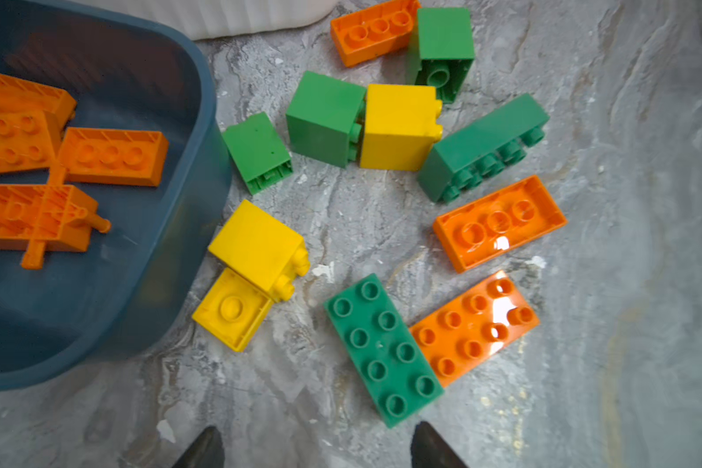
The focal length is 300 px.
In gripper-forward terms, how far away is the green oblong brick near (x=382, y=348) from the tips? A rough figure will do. The green oblong brick near (x=382, y=348) is 2 in ahead.
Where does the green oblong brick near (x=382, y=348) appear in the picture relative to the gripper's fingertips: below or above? In the picture, the green oblong brick near (x=382, y=348) is above the gripper's fingertips.
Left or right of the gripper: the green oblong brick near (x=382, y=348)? Should be right.
